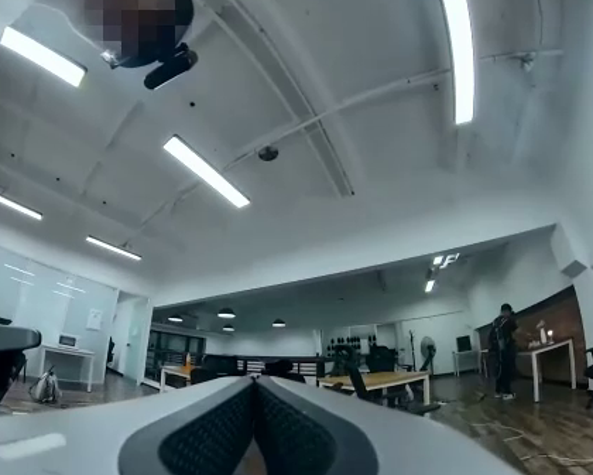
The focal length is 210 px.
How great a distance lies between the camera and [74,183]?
2655 millimetres

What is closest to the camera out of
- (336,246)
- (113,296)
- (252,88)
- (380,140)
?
(252,88)

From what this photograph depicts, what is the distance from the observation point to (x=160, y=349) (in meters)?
3.82

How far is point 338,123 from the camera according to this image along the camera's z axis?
2.34 meters

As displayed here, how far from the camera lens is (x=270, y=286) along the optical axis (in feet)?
10.70

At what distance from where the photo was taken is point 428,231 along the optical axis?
8.391ft

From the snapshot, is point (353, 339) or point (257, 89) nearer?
point (257, 89)

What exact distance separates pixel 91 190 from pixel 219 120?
3.01 metres

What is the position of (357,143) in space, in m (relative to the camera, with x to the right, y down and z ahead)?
(0.796, -1.196, 2.668)

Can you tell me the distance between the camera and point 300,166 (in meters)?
3.02

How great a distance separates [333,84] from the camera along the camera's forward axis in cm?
203.5

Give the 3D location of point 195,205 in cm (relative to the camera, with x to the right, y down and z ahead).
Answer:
(-180.5, -62.4, 357.7)

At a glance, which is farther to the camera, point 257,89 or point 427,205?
point 427,205

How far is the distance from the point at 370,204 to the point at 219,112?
91.64 inches

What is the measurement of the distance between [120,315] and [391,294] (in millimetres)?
6884

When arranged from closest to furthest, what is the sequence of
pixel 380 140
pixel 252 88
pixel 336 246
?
pixel 252 88
pixel 380 140
pixel 336 246

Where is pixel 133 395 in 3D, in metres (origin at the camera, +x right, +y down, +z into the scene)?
(-2.892, 2.828, 2.455)

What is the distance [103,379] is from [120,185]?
4094mm

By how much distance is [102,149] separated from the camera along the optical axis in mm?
2349

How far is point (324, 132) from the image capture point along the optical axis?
2399mm

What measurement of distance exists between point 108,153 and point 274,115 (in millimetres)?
2585

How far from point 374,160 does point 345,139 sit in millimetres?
621

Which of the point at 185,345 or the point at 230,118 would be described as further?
the point at 185,345
